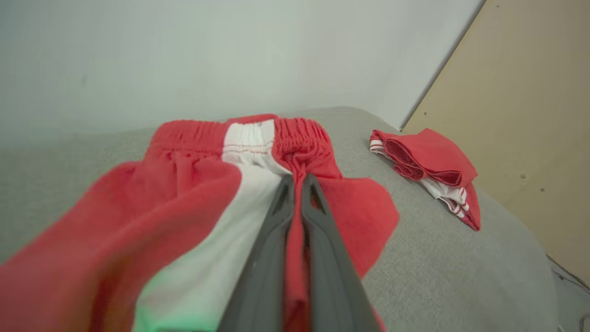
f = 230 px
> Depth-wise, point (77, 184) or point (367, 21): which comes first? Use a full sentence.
When point (77, 184) and point (367, 21) are compared by distance to the camera, the closer is point (77, 184).
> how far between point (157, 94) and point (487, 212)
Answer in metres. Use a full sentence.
Going straight from point (157, 94) to point (487, 212) covers 0.539 metres.
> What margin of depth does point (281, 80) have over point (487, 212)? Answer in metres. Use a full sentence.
In this image, point (281, 80) is behind point (487, 212) by roughly 0.160 metres.
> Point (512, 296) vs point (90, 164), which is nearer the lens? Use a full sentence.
In this photo, of point (512, 296) and point (90, 164), the one closer to the camera is point (90, 164).
